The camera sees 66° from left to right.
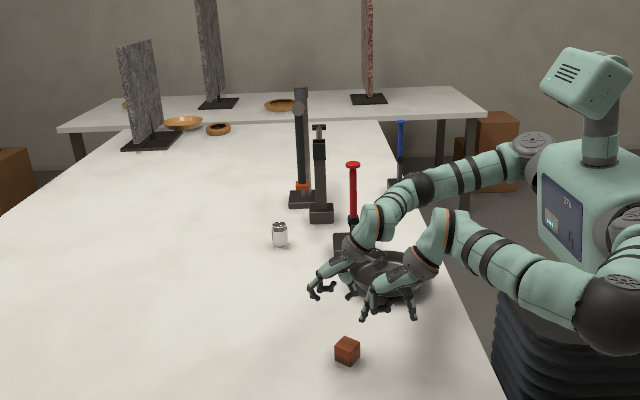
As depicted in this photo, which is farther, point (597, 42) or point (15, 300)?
point (597, 42)

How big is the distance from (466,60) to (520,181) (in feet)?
4.066

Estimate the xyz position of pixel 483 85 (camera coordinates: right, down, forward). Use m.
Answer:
(1.545, -1.082, 4.650)

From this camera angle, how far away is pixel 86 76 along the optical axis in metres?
4.603

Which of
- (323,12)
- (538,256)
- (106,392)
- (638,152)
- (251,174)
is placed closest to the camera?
(538,256)

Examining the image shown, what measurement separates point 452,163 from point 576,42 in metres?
4.065

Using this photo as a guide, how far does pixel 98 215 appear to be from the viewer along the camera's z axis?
6.335ft

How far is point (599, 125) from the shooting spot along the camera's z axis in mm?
946

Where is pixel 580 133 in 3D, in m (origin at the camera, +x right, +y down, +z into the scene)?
(2.560, -0.654, 4.835)

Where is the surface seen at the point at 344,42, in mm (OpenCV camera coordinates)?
(224, -1439, 4494)

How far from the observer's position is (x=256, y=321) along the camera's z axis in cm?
126.7

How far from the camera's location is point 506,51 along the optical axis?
4.530 meters

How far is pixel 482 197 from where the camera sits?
3.925 metres

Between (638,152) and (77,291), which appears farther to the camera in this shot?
(638,152)

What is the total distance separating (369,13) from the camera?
3265mm

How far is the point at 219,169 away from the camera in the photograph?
7.842 ft

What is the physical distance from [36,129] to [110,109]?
1515 millimetres

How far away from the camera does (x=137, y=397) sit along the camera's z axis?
1.040m

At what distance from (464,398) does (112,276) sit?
41.96 inches

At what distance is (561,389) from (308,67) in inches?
155.41

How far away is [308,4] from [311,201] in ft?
9.882

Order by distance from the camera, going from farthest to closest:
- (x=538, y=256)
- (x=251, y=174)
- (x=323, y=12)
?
(x=323, y=12)
(x=251, y=174)
(x=538, y=256)

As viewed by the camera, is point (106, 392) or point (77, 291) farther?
point (77, 291)
